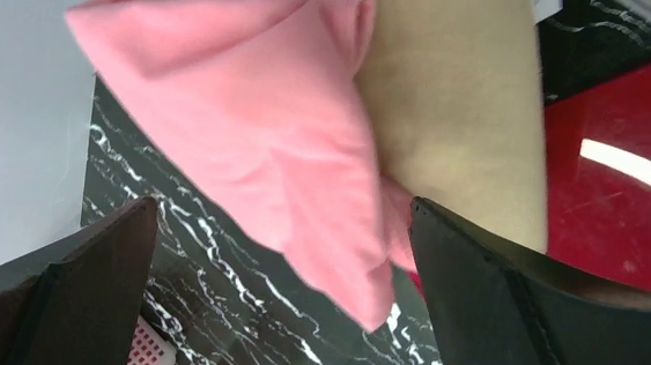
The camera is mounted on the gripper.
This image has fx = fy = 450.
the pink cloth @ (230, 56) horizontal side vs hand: left
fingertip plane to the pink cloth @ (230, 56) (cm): 6.3
